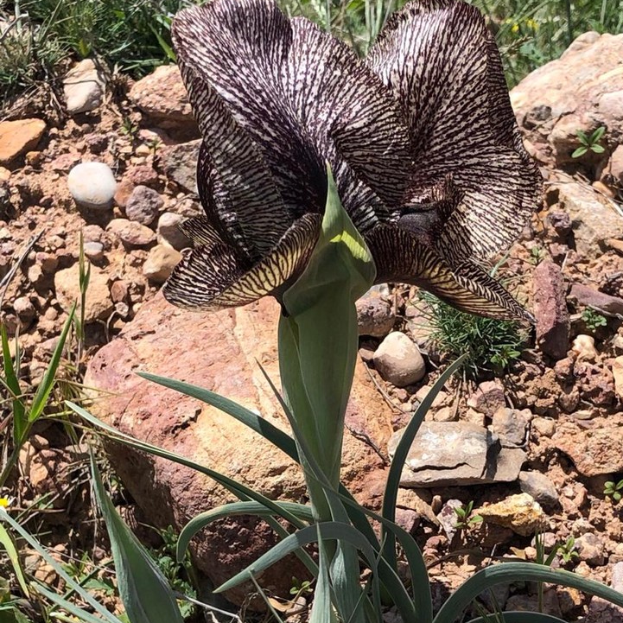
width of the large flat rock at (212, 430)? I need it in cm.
About 14.0 cm across.
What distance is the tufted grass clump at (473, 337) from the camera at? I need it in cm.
I'd say 65.9 cm.
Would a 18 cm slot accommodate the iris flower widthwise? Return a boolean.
true
